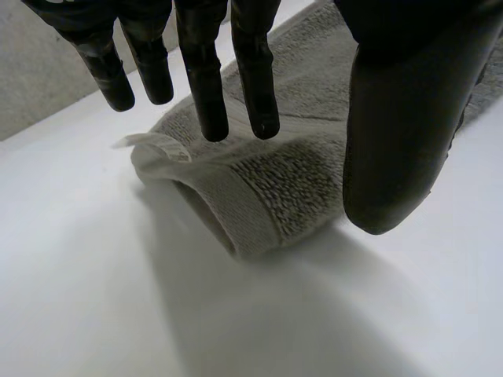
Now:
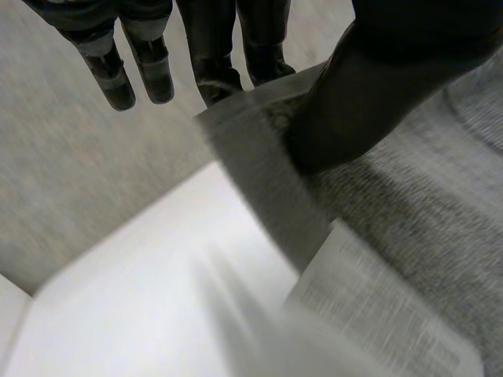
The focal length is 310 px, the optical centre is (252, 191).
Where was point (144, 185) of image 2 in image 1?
[51, 84]
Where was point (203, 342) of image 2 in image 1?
[73, 213]
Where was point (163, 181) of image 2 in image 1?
[75, 83]
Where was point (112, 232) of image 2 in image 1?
[10, 135]
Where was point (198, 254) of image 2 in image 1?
[93, 142]
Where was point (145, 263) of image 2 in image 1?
[35, 155]
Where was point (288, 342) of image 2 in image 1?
[161, 204]
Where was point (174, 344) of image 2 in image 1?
[40, 218]
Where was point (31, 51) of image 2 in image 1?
out of view
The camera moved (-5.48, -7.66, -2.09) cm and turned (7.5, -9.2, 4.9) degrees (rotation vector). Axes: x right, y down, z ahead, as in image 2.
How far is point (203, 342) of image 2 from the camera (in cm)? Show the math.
Match in image 1: (73, 213)
Lens distortion: small
Corrected for the turn = (73, 213) rotated by (-7.5, 9.2, -4.9) degrees = (135, 264)
Shift in y = 264 - 342 = -78 px
Pixels from centre = 264 - 191 = 73 px
Depth = (focal length * move down - pixels from centre * move ahead) / shift = (310 * (-7.66) - 73 * (-2.09)) / (-78) = (-2374.6 - (-152.57)) / (-78) = -2222.03 / (-78) = 28.5 cm
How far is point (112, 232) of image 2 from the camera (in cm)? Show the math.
Match in image 1: (10, 135)
Lens distortion: small
Corrected for the turn = (10, 135) rotated by (-7.5, 9.2, -4.9) degrees = (82, 196)
Shift in y = 196 - 232 = -36 px
Pixels from centre = 196 - 191 = 5 px
Depth = (focal length * move down - pixels from centre * move ahead) / shift = (310 * (-7.66) - 5 * (-2.09)) / (-36) = (-2374.6 - (-10.45)) / (-36) = -2364.15 / (-36) = 65.7 cm
